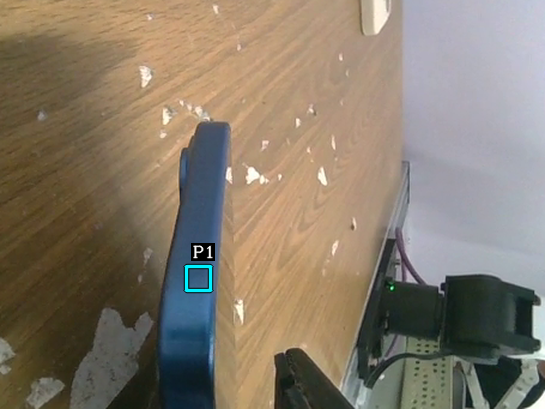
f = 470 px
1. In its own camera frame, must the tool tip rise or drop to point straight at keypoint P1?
Up
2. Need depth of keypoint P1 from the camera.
Around 6.8 cm
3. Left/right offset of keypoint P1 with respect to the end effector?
Left: 0.5 cm
